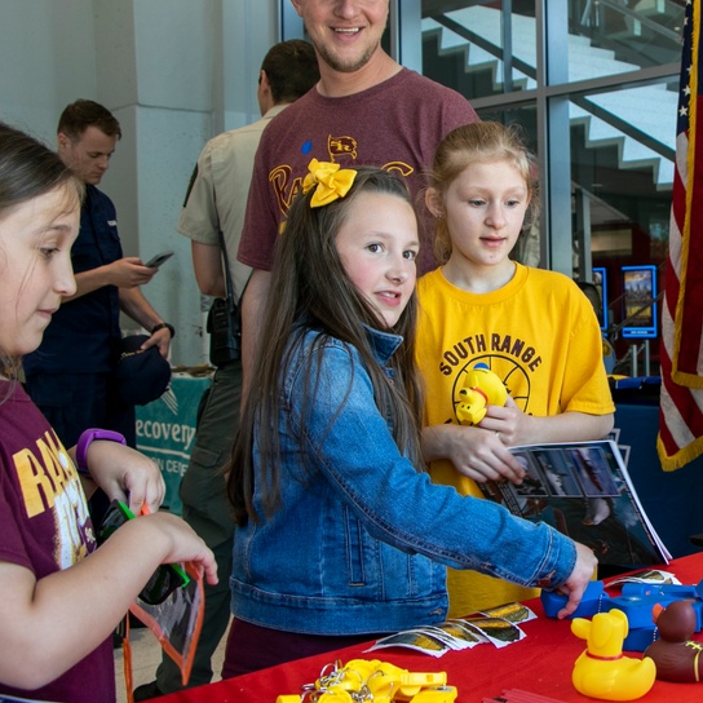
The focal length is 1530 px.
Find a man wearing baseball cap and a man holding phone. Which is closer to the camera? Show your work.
Man wearing baseball cap: at (343, 94), depth ≈ 338.2 cm
Man holding phone: at (94, 300), depth ≈ 434.1 cm
Comparison: 338.2 < 434.1
Answer: man wearing baseball cap
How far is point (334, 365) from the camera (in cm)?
241.9
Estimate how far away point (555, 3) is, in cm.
585.0
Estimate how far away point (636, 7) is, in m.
5.745
